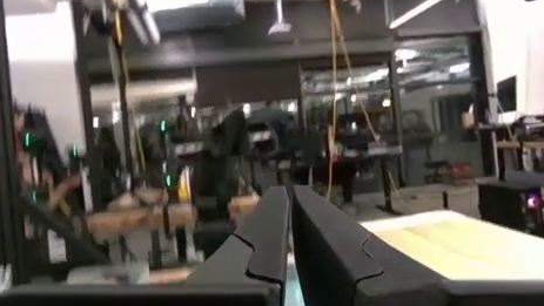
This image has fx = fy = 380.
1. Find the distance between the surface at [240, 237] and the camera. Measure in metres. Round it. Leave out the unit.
0.07
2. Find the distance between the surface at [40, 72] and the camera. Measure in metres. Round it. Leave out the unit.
2.69
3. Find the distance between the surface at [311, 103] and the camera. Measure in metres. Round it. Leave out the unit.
3.38
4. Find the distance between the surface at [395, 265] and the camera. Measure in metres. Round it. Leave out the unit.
0.07
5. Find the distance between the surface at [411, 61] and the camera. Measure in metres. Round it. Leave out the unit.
3.71
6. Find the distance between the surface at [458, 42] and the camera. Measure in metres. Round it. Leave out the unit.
3.84
